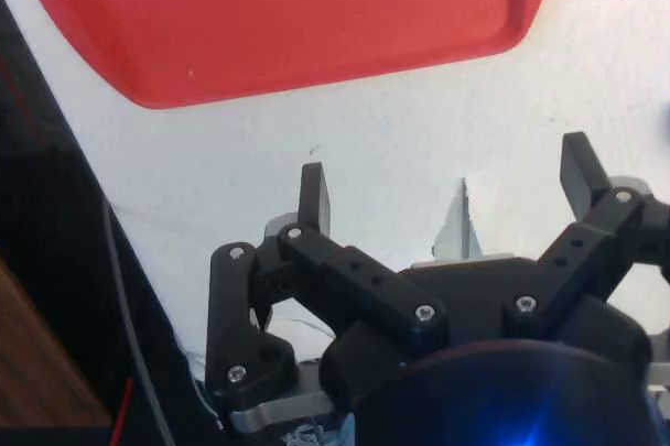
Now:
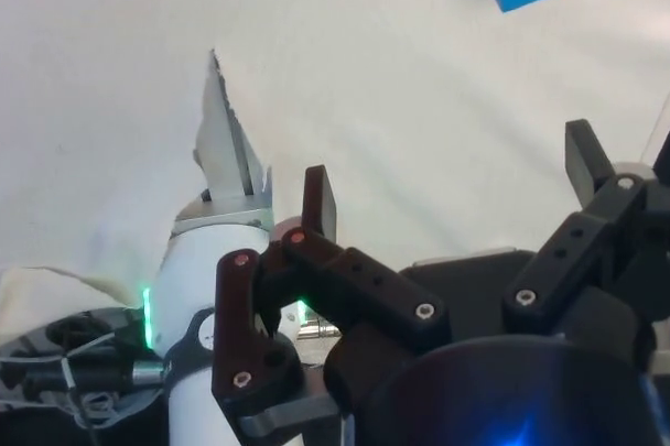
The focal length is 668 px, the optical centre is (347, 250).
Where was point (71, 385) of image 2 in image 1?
hidden
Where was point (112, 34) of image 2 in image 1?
[396, 165]
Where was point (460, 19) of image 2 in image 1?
[660, 164]
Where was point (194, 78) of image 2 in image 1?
[445, 196]
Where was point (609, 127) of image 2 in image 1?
out of view
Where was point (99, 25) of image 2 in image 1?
[389, 160]
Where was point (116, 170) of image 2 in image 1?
[372, 255]
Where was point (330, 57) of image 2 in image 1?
[550, 186]
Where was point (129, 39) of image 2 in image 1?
[407, 168]
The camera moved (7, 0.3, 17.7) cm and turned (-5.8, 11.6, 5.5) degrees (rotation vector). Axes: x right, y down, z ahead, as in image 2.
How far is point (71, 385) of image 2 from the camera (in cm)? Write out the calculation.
Match in image 1: hidden, so can't triangulate
Depth ~ 76.8 cm
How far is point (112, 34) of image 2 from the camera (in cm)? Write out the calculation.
Match in image 1: (396, 165)
Lens distortion: small
Corrected for the turn = (396, 165) rotated by (5.8, -11.6, -5.5) degrees = (248, 96)
Shift in x = 248 - 112 = 136 px
Pixels from centre = 248 - 347 = -99 px
Depth = (focal length * move right - pixels from centre * move ahead) / shift = (668 * 7 - (-99) * 17.7) / 136 = (4676 - (-1752.3)) / 136 = 6428.3 / 136 = 47.3 cm
